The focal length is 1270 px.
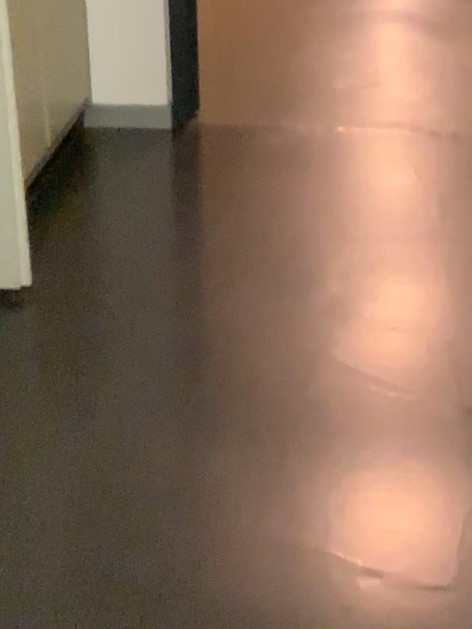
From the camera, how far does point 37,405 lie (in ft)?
8.96

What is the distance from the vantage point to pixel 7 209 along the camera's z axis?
307cm

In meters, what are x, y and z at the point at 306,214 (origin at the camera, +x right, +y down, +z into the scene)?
(0.20, -0.28, 3.60)

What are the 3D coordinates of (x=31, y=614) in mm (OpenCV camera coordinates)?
(-327, 479, 2160)

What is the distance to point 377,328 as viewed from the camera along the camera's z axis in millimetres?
2998

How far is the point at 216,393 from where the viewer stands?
2.76 m

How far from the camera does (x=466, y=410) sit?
8.74 feet

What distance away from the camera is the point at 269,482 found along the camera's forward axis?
8.07 feet

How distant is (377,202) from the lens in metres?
3.66

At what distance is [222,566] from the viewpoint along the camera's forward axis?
7.39 ft

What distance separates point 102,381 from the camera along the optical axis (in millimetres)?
2814
